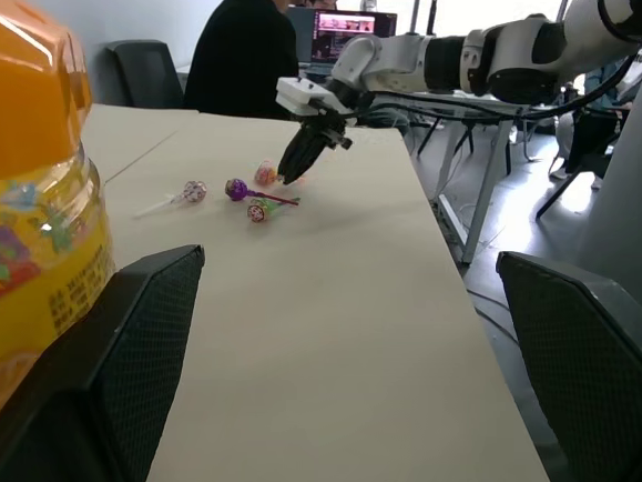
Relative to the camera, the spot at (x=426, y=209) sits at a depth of 51 cm.
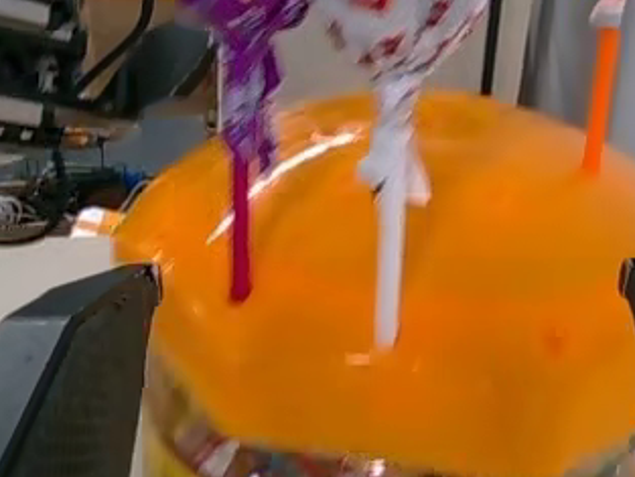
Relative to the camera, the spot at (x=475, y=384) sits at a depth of 15 cm.
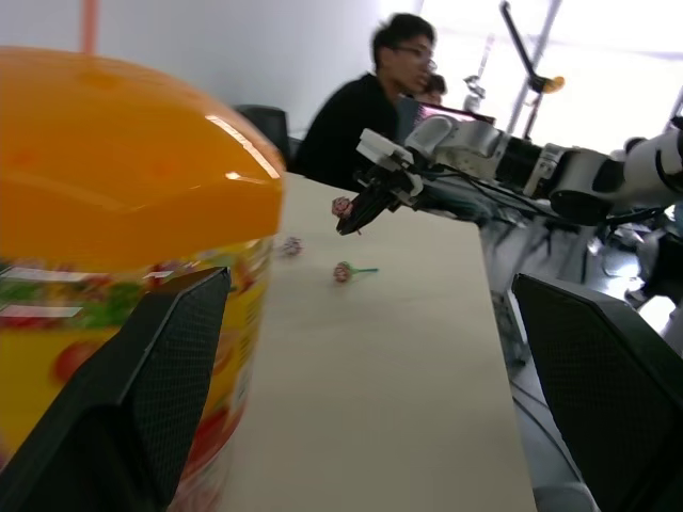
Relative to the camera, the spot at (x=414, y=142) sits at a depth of 50 cm.
